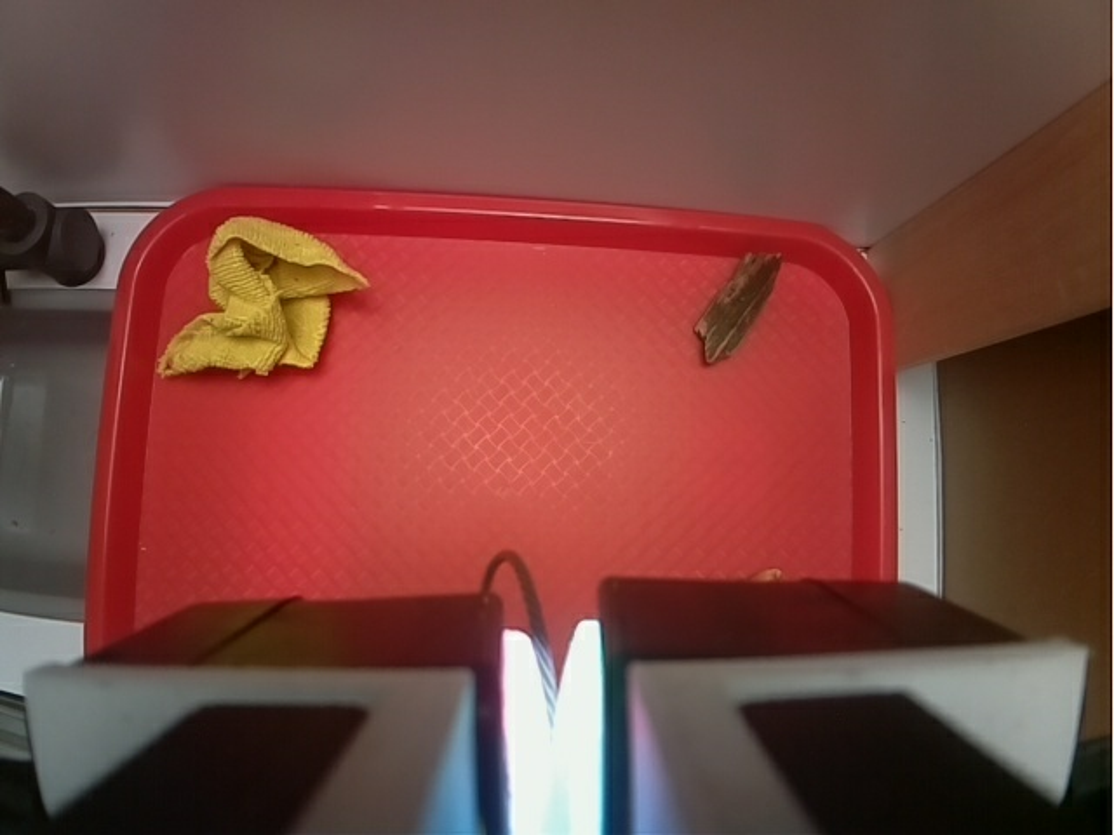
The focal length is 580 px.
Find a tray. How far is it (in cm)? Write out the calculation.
Position in the image: (524, 400)
Edges: (102, 418), (895, 432)
Size in pixels = √((895 − 102)² + (432 − 418)²) = 793 px
Physical size ≈ 42.0 cm
Depth = focal length × physical size ÷ size in pixels = 580 × 42.0 ÷ 793 = 30.7 cm
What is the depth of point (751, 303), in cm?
31.0
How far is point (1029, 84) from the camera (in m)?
0.194
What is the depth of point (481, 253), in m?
0.316
